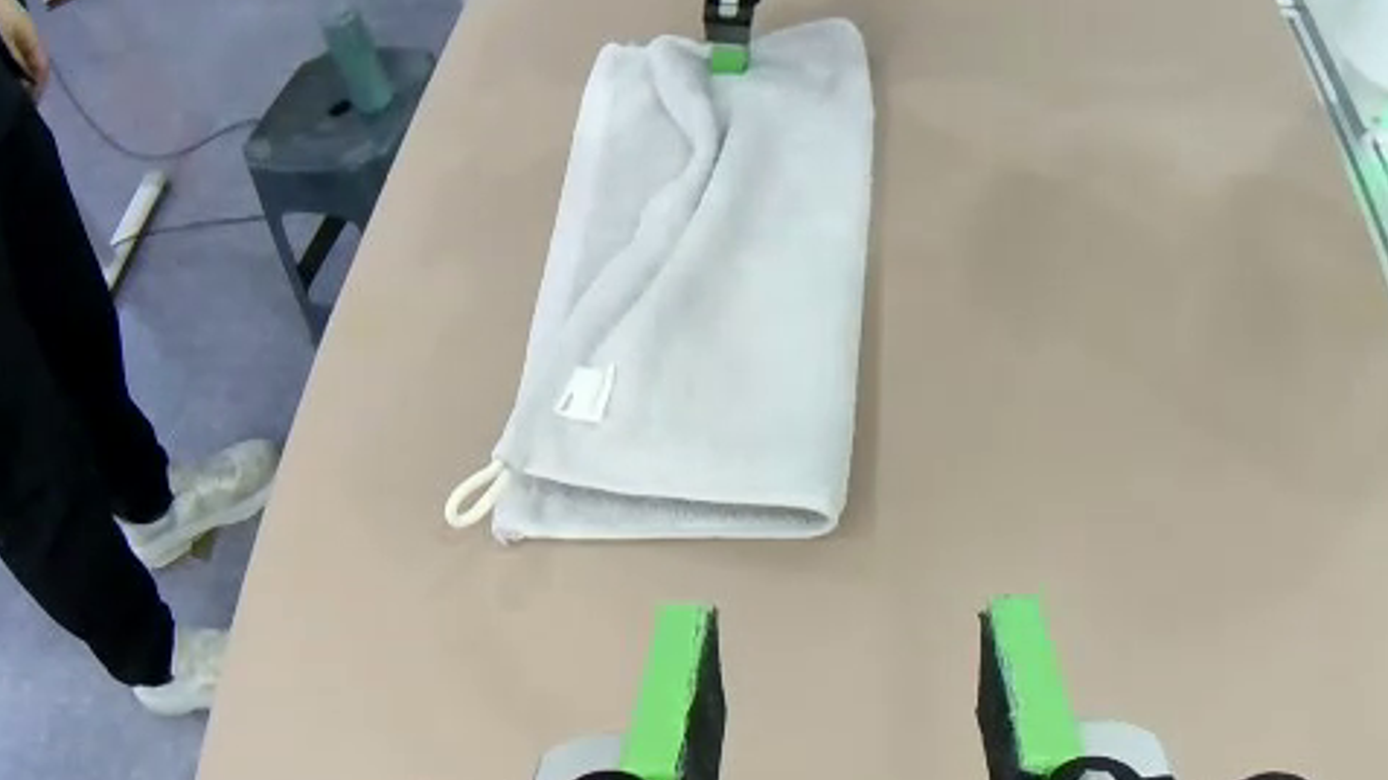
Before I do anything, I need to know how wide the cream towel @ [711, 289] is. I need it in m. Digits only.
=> 0.175
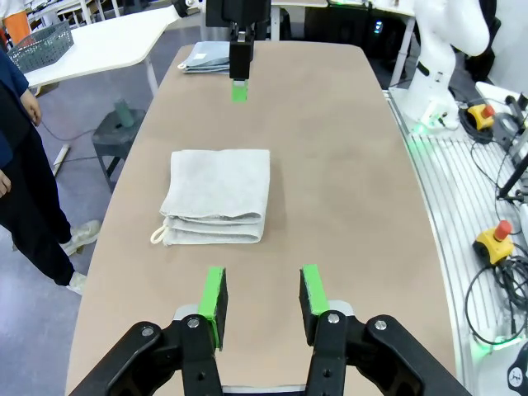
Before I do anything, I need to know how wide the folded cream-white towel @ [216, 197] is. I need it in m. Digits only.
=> 0.179
